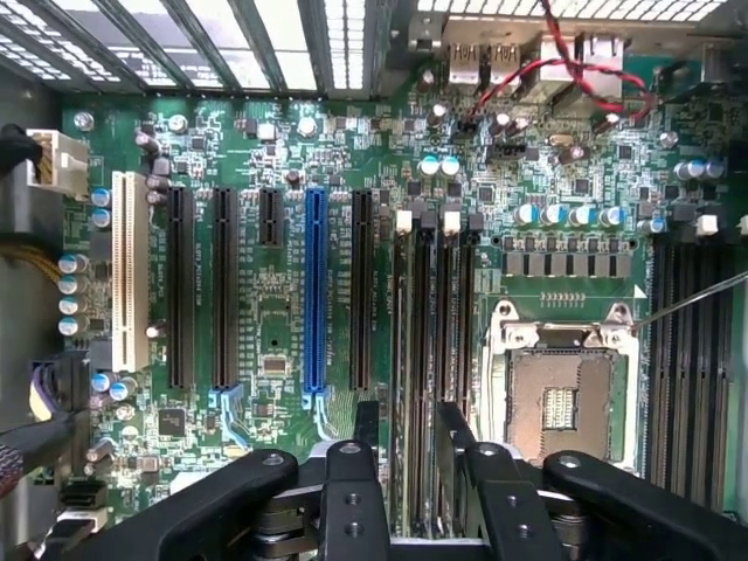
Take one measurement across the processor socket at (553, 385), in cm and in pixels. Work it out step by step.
Real size ≈ 7.8 cm
Edge pixels: (480, 384), (639, 387)
Apparent size = √((639 − 480)² + (387 − 384)²) = 159 px
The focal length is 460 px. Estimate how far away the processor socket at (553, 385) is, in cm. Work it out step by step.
Distance from the camera = focal length × real size / apparent size = 460 × 7.8 / 159 = 22.6 cm
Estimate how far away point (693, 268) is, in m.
0.217
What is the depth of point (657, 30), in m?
0.183
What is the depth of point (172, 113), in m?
0.208
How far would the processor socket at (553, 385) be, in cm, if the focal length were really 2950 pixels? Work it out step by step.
Distance from the camera = focal length × real size / apparent size = 2950 × 7.8 / 159 = 144.7 cm
